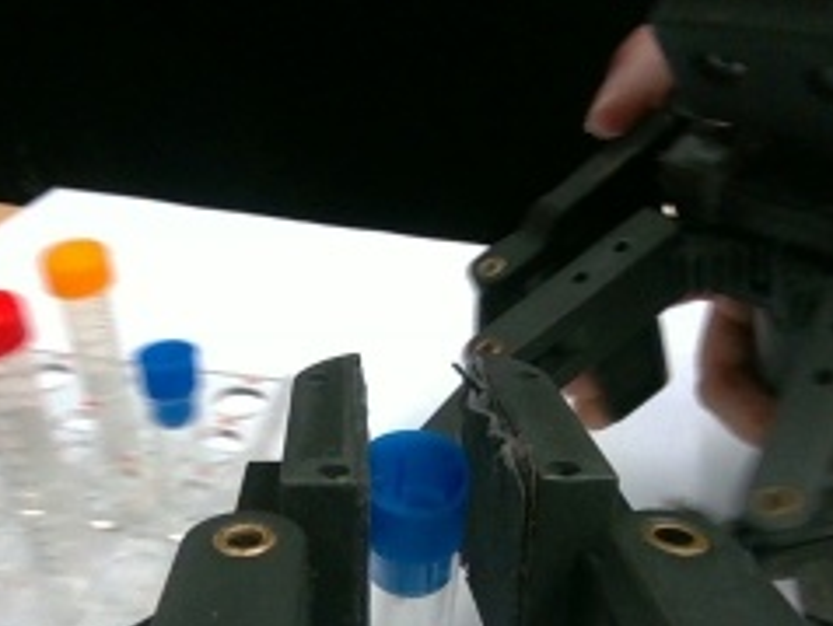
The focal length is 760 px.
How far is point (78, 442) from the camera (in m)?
0.245
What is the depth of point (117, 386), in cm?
26.3
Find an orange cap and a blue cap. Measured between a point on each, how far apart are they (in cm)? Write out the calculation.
Orange cap: at (78, 260), depth ≈ 23.3 cm
Blue cap: at (169, 354), depth ≈ 19.7 cm
Gap across the image ≈ 4.8 cm
Depth gap = 23.3 - 19.7 = 3.6 cm
Total distance = sqrt(gap across the image^2 + depth gap^2) = sqrt(4.8^2 + 3.6^2) = 6.0 cm
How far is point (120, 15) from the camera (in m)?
1.098
